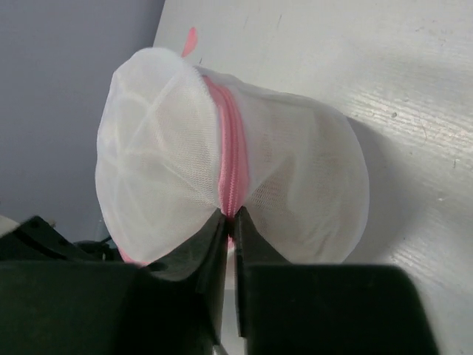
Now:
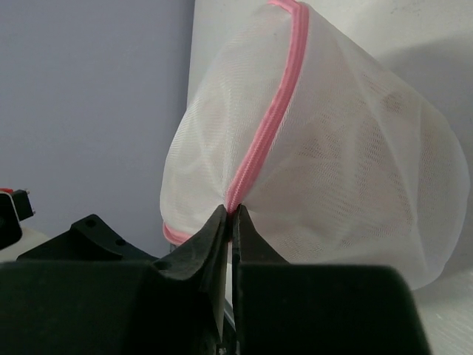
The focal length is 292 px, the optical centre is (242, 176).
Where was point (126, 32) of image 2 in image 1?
out of view
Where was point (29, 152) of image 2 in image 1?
out of view
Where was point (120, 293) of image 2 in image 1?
on the gripper
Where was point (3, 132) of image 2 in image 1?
out of view
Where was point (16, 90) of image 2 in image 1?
out of view
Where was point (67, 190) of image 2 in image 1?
out of view
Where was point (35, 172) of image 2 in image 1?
out of view
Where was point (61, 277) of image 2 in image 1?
on the gripper
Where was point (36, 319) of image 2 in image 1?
on the gripper
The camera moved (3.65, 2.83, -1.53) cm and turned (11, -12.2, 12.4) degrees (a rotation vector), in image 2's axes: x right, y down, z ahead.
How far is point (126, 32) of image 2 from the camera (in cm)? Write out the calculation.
Match in image 1: out of view, so can't triangulate
Depth: about 64.4 cm
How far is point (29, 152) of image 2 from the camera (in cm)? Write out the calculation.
Match in image 1: out of view, so can't triangulate
Depth: about 59.5 cm
